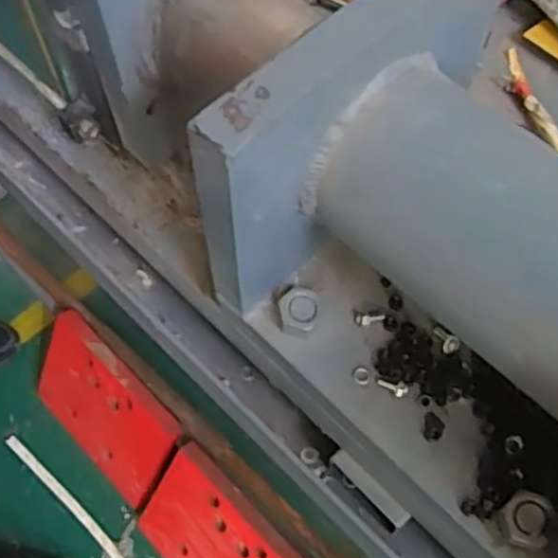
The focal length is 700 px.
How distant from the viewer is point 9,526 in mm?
1128

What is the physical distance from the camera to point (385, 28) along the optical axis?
0.32m

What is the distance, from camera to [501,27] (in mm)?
697

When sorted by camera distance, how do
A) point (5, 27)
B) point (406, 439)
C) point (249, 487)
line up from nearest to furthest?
point (406, 439) → point (5, 27) → point (249, 487)

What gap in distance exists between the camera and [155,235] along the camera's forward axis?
19.12 inches

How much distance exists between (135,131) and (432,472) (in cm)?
29.2

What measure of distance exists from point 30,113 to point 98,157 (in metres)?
0.07

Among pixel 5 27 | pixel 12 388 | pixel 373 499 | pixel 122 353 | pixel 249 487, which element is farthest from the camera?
pixel 12 388

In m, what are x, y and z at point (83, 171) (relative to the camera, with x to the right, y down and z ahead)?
(-0.142, -0.078, 0.512)

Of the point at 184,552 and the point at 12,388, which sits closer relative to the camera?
the point at 184,552

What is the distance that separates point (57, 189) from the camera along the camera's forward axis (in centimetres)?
60.1

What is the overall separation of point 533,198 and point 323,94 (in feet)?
0.33

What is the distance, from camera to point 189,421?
1.03m

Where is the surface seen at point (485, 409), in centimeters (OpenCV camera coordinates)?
(11.5, 7.3, 39.4)

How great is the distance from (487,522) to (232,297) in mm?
186

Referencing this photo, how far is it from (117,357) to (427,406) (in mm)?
756

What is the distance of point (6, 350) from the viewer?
1242 mm

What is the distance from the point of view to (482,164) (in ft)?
1.04

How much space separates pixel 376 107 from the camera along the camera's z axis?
33.8 cm

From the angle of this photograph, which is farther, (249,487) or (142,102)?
(249,487)

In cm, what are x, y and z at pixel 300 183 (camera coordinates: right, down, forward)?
(1.1, -4.9, 36.0)

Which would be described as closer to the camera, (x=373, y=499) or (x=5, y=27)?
(x=373, y=499)

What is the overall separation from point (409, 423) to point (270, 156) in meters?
0.17
